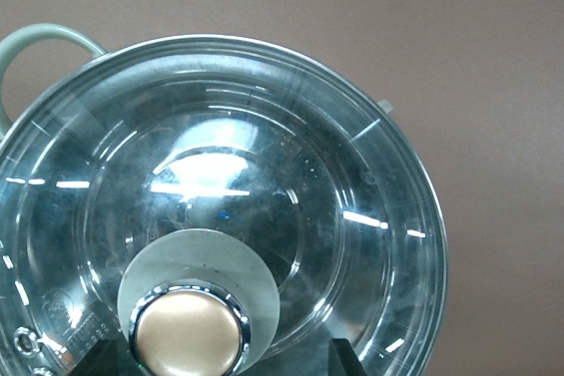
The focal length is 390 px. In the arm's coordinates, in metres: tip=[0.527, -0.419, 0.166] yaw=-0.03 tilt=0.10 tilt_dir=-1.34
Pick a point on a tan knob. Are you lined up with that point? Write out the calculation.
Tan knob: at (188, 333)
Going straight down, the gripper lands at: (223, 350)
Offset right in the picture ≈ -0.012 m
Offset up in the picture ≈ 0.019 m
Picture right, in the arm's axes = (cos(yaw), sin(yaw)) = (cos(-0.03), sin(-0.03)) = (1.000, -0.030)
Picture up, in the arm's axes = (-sin(yaw), cos(yaw)) = (0.030, 1.000)
Move = offset right · picture right + offset up · picture up = -0.012 · (1.000, -0.030) + 0.019 · (0.030, 1.000) = (-0.011, 0.019) m
Goal = tip + move = (0.527, -0.419) + (-0.011, 0.019) = (0.516, -0.400) m
Distance to move = √((-0.011)² + 0.019²) = 0.022 m
Lined up (within 0.02 m)? 0.022 ≥ 0.02, so no
